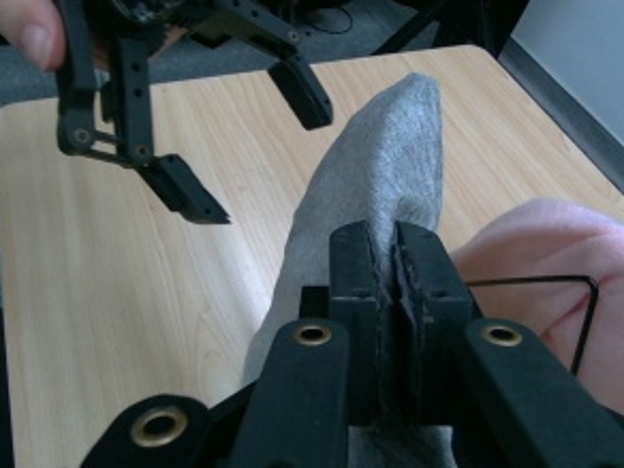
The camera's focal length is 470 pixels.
1. Depth to point (618, 385), please.
A: 8.1 inches
B: 13.3 inches
C: 4.9 inches
A
2. distance from camera to point (593, 144)?
A: 100.6 inches
B: 33.2 inches
C: 57.8 inches
C
3. What depth would a depth sensor at the camera report for point (219, 107)?
A: 19.7 inches
B: 9.3 inches
A
4. I'm trying to figure out how much farther back point (537, 9) is than point (345, 178). Any idea?
A: 55.6 inches
B: 27.6 inches
A
5. Quick sanity check: point (30, 227) more than 40 inches out from the camera?
A: No
B: Yes
A
6. How far into the scene is point (227, 227), counting from the camera?
A: 16.3 inches
B: 30.4 inches
A
